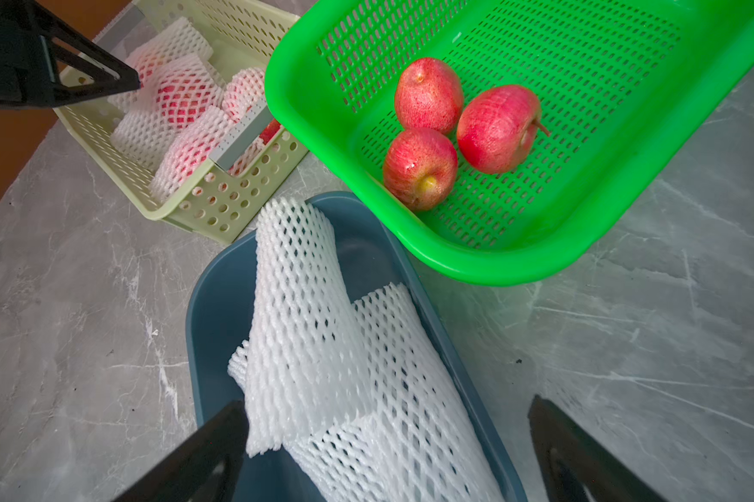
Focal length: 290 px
Seen from the gripper's frame, the fingertips reach the blue tray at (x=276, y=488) by moving 3 inches to the left, 6 inches down and 2 inches forward.
In the left-right direction, the green basket at (x=631, y=68) is displaced from the claw by 9 inches to the right.
Depth-wise, along the approach, the green basket at (x=631, y=68) lies in front of the fingers by 10 inches.
